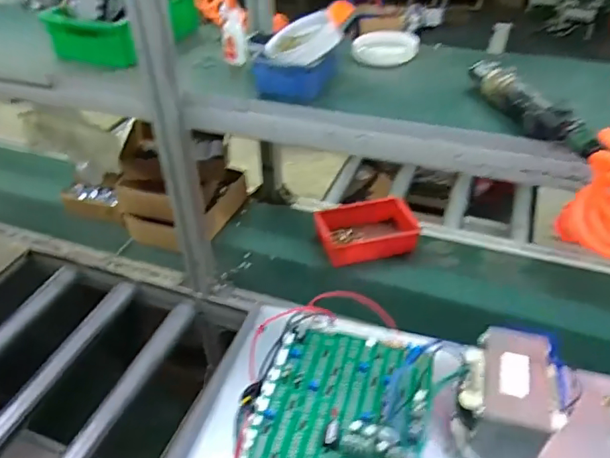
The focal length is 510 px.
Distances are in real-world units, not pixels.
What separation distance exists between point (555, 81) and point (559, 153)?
0.580 ft

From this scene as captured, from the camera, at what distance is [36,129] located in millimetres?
1046

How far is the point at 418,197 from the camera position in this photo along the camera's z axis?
140.7 cm

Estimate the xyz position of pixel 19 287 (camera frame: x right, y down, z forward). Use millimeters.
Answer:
(-615, 126, 1062)

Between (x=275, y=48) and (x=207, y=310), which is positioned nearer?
(x=275, y=48)

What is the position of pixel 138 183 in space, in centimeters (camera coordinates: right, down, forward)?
(-35.6, -9.7, 107.5)

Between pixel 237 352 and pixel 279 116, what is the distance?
371mm

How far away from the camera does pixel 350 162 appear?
1287 mm

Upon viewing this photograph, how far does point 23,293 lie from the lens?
1066mm

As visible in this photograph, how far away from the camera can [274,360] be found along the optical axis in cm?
52.4

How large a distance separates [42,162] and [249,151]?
32.46 inches

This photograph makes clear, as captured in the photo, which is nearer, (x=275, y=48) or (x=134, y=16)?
(x=134, y=16)

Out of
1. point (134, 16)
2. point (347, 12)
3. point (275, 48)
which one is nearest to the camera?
point (134, 16)

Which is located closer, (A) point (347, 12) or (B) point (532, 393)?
(B) point (532, 393)

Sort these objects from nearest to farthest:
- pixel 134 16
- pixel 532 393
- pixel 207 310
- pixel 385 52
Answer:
1. pixel 532 393
2. pixel 134 16
3. pixel 385 52
4. pixel 207 310

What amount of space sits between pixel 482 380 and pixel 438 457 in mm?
82

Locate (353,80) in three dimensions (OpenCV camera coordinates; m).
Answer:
(0.077, -0.238, 0.831)

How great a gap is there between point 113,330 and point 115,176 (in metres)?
0.338

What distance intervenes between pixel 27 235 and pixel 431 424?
1000mm

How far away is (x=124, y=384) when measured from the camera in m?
0.825

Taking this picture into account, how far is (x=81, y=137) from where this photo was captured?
1.119 meters

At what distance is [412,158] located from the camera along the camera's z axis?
0.684 metres

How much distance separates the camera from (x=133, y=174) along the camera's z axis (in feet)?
3.477
